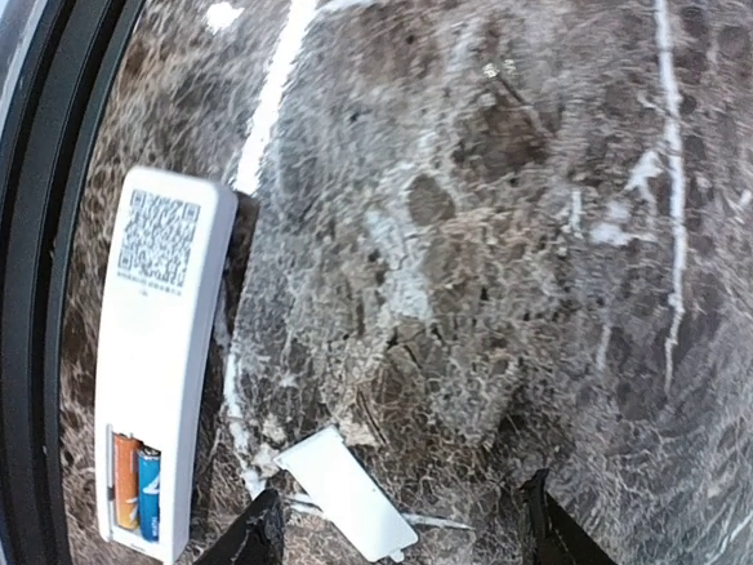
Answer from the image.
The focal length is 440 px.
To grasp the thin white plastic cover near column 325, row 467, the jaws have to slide left.
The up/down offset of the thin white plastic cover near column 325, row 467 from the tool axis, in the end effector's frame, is 1.5 inches down.
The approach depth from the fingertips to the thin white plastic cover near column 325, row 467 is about 1.8 inches.
